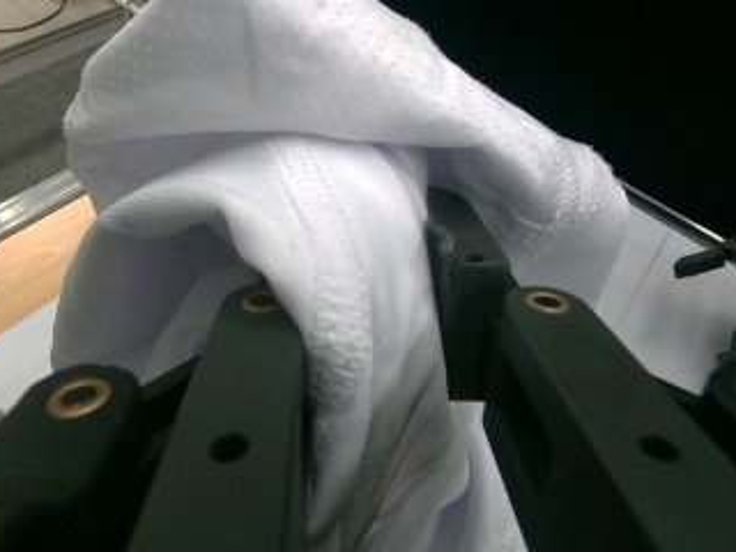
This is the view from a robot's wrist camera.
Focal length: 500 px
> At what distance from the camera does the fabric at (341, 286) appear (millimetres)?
Estimated at 80 millimetres.
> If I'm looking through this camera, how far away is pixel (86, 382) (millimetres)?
Looks like 64 millimetres.
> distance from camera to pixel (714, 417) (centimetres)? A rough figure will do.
That's 7 centimetres.
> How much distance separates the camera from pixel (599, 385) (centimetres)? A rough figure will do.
That's 7 centimetres.
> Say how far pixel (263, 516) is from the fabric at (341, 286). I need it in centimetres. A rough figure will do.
It's about 4 centimetres.
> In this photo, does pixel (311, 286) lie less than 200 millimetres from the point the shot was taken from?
Yes.
